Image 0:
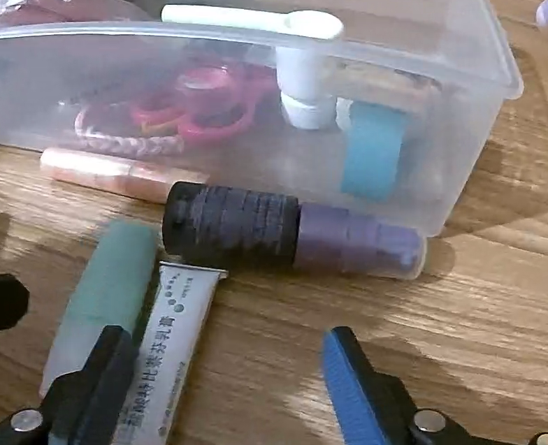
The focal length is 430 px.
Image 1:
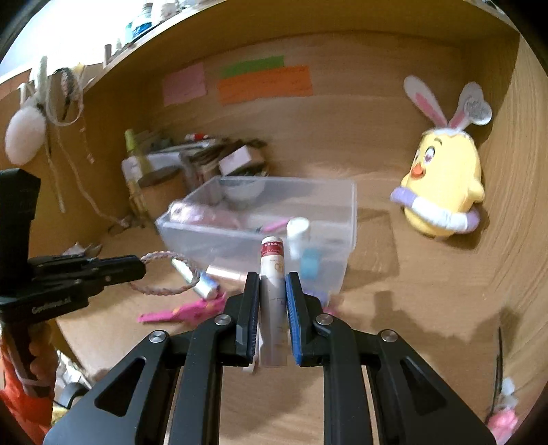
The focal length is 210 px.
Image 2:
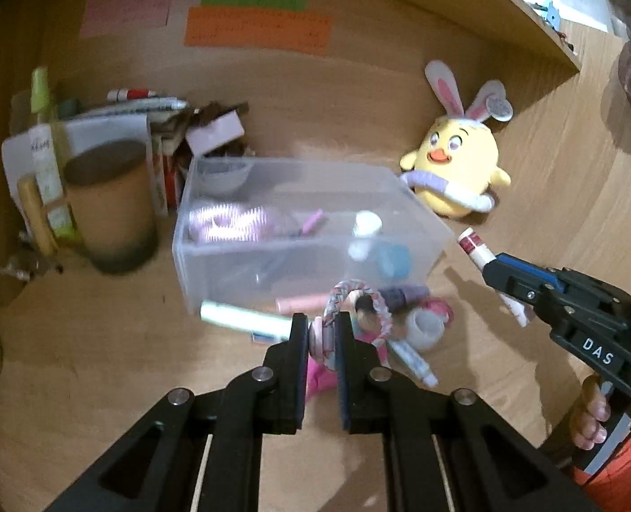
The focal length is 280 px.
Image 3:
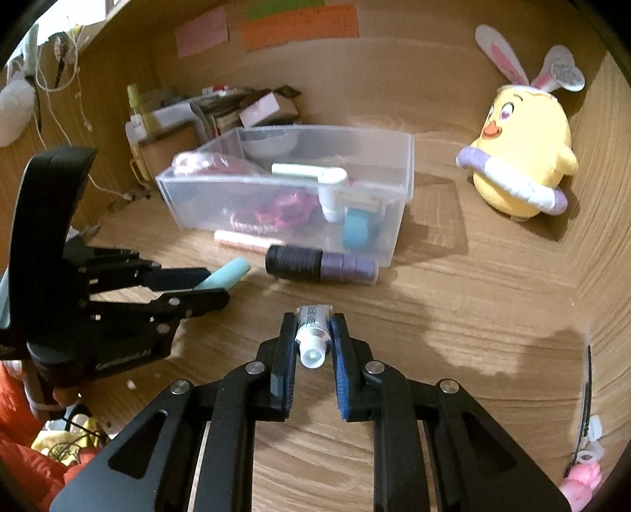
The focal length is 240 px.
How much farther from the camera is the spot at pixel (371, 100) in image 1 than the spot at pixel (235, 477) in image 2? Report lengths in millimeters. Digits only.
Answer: 266
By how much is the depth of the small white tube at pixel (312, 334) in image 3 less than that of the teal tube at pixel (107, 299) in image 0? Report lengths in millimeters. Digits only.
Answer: 32
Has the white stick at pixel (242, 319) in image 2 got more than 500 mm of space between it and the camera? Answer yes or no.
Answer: No.
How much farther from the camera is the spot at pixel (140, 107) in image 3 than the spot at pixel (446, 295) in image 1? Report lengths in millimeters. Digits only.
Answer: 83
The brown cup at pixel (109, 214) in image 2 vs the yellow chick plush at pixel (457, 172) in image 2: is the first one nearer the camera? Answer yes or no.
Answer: Yes.
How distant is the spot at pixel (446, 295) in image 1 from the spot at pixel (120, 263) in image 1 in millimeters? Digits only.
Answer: 352
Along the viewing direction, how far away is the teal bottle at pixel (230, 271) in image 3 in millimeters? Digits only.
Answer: 185
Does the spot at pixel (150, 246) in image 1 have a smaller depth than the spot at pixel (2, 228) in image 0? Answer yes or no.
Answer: No.
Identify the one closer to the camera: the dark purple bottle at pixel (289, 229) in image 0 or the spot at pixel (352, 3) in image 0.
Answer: dark purple bottle at pixel (289, 229) in image 0
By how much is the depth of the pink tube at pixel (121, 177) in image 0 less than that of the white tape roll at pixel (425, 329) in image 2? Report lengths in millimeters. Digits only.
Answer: 60
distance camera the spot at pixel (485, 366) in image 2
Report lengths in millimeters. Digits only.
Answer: 221
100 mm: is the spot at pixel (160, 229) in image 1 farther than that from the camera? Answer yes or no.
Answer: Yes.
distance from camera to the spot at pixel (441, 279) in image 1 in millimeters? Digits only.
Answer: 207
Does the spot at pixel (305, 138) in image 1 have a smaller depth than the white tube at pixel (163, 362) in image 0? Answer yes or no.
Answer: No.
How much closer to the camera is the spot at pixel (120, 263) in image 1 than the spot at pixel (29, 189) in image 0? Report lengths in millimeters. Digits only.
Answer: 39
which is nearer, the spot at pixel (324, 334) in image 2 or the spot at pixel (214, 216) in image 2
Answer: spot at pixel (324, 334) in image 2
